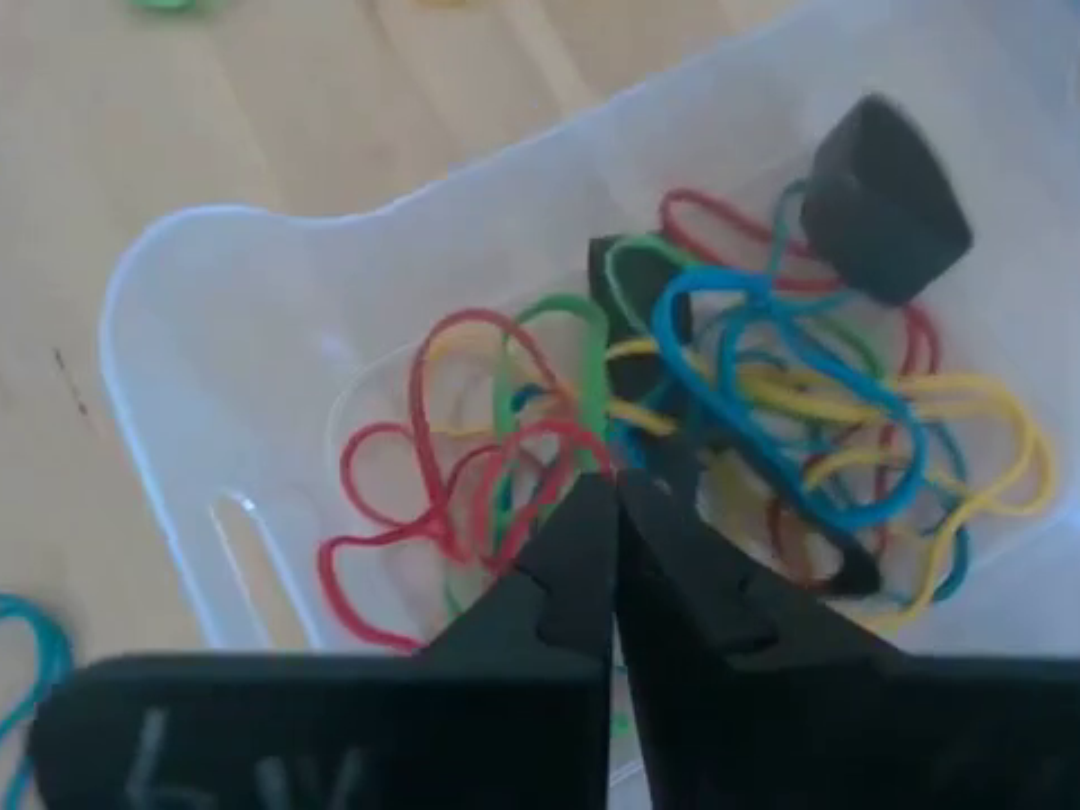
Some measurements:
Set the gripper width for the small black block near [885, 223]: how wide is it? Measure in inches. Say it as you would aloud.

Two inches.

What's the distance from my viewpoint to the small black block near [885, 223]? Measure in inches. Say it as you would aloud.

Seven inches.

